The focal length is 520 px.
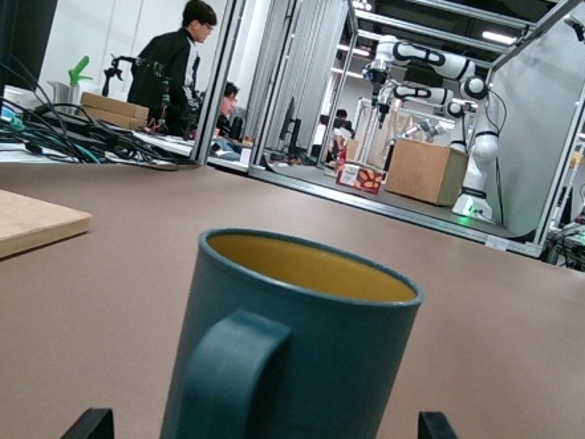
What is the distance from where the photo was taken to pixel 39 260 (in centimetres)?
38.7

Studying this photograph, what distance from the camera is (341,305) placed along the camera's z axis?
140mm

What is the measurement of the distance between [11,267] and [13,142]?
2.232 ft

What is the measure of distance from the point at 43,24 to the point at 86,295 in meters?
1.048

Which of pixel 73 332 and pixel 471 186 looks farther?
pixel 471 186

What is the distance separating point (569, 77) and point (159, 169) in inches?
75.54

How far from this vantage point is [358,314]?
0.142m

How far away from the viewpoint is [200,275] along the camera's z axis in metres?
0.160

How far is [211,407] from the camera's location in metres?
0.129

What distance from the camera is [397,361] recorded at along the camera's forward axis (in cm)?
16.4

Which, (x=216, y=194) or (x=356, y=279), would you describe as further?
(x=216, y=194)

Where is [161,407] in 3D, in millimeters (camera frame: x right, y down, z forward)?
(-61, 87, 237)

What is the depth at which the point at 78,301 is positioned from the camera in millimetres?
332

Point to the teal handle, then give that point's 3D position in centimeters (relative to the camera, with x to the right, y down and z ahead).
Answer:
(219,419), at (-1.8, 5.0, 12.8)

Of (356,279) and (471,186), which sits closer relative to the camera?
(356,279)

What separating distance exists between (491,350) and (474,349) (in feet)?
0.069

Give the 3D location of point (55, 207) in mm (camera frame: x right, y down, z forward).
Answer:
(-229, -11, 497)

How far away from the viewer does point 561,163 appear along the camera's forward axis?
6.611 ft
